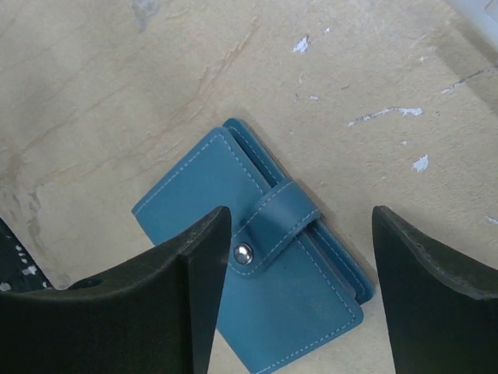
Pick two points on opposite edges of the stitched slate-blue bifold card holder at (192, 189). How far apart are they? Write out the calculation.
Real span: about 10.4 cm
Opposite edges: (178, 163), (327, 341)
Span in pixels = sqrt((327 - 178)^2 + (341 - 163)^2) = 232 px
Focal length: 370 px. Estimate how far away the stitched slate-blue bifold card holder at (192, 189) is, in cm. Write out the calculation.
Distance from the camera = focal length * real span / span in pixels = 370 * 10.4 / 232 = 16.6 cm
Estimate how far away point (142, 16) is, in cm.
18.2
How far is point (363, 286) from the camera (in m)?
0.167
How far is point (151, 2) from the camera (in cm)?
17.9
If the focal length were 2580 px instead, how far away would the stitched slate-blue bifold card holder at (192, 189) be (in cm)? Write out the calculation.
Distance from the camera = focal length * real span / span in pixels = 2580 * 10.4 / 232 = 115.7 cm
